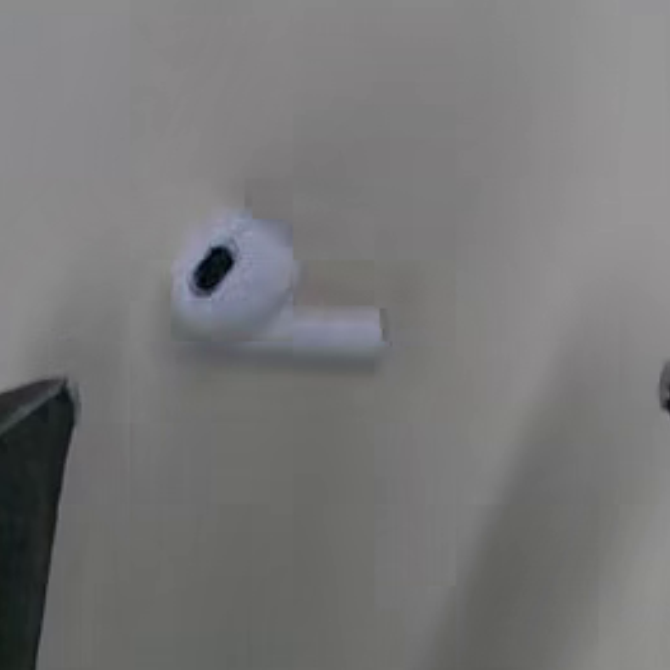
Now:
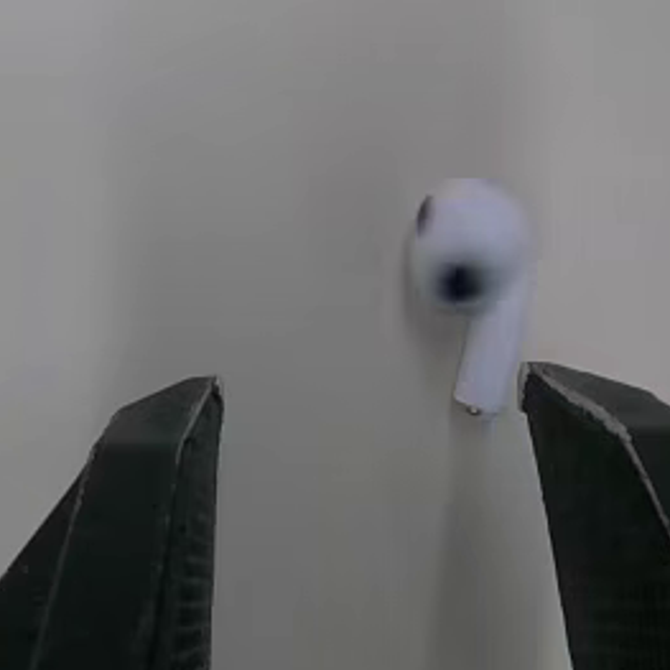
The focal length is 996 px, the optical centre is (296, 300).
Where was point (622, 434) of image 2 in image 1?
on the gripper
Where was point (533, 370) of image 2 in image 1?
on the gripper
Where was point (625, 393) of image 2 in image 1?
on the gripper
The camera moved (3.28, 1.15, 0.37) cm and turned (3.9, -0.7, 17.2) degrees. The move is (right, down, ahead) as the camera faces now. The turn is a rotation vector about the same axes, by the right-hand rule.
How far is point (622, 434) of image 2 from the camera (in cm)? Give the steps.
In image 1: it moves with the camera, so can't triangulate
Depth ≈ 7.5 cm
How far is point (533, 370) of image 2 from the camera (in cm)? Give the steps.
In image 1: it moves with the camera, so can't triangulate
Depth ≈ 9.3 cm
